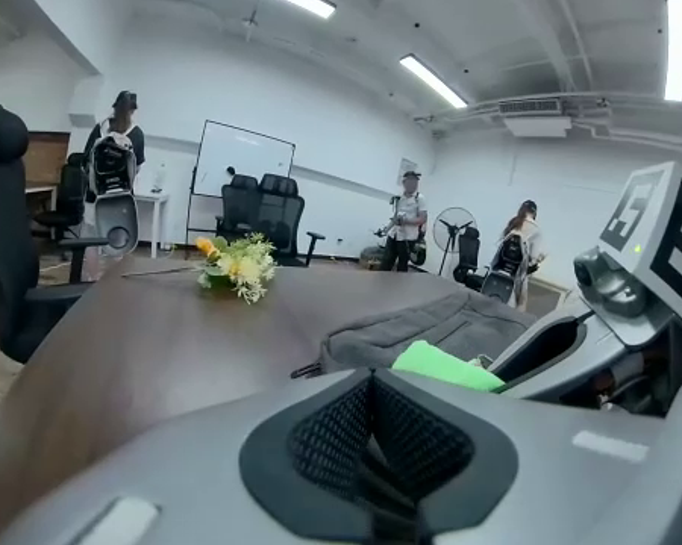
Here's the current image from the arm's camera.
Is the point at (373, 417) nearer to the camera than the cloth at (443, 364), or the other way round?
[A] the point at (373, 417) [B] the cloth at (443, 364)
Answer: [A]
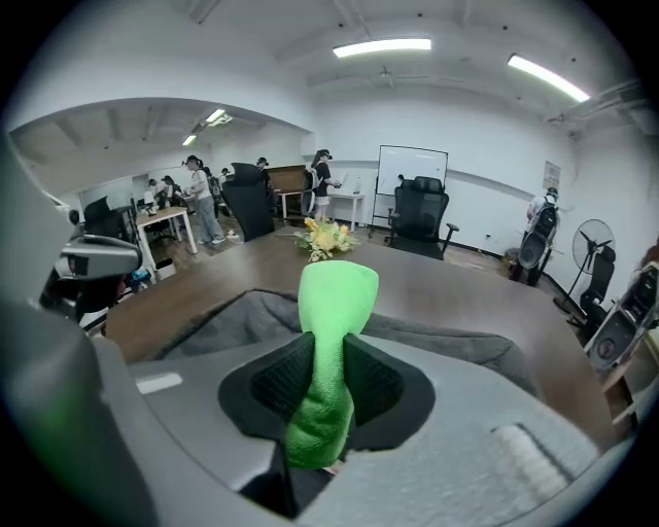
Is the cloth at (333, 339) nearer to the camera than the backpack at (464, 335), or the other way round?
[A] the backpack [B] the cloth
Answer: [B]
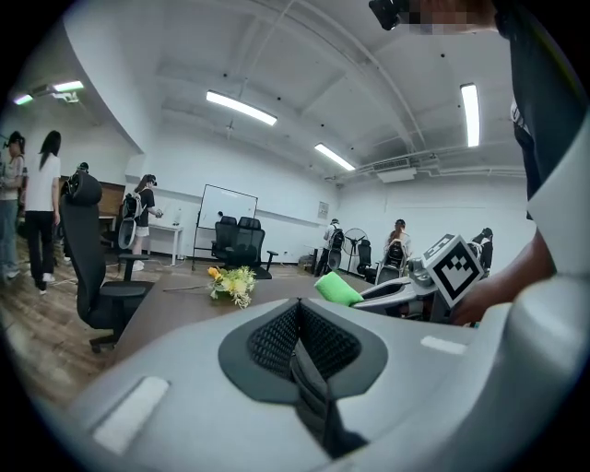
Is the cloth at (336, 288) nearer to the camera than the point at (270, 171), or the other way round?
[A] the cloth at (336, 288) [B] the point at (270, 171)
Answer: [A]
